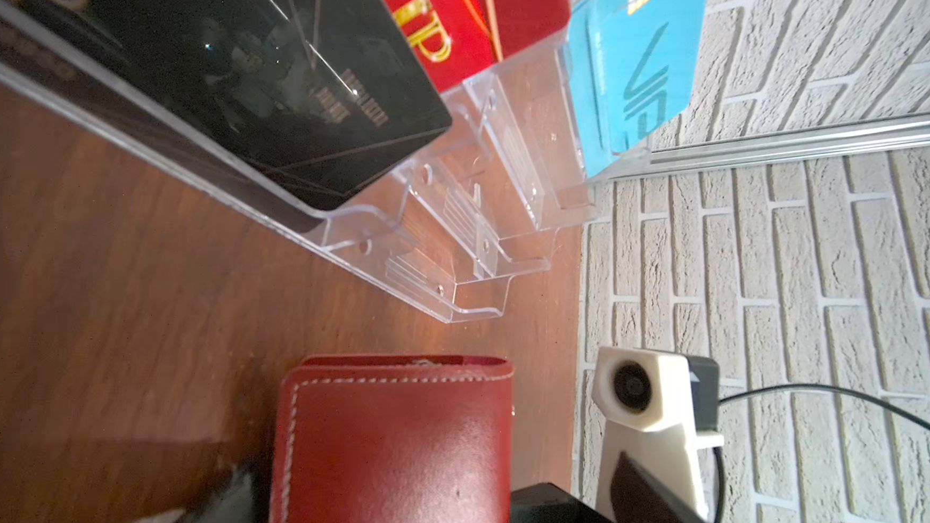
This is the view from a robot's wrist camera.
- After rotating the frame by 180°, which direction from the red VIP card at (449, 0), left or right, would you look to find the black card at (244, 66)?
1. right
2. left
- 1.
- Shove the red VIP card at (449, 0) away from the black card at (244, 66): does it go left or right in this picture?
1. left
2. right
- 2.
